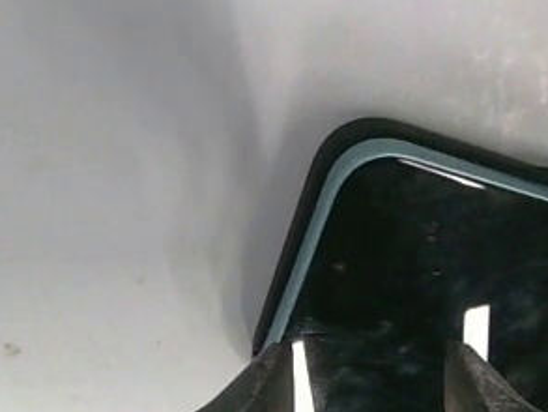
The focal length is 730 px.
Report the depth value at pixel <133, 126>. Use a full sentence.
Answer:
The z-distance from the camera to pixel <133, 126> is 16.3 centimeters.
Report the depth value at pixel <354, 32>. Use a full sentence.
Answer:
The z-distance from the camera to pixel <354, 32> is 15.5 centimeters.
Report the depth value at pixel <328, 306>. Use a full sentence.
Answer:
The z-distance from the camera to pixel <328, 306> is 16.7 centimeters.
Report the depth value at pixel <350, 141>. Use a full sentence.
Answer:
The z-distance from the camera to pixel <350, 141> is 15.9 centimeters.
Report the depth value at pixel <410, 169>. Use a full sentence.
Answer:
The z-distance from the camera to pixel <410, 169> is 15.4 centimeters.
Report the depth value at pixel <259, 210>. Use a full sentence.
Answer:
The z-distance from the camera to pixel <259, 210> is 17.0 centimeters.
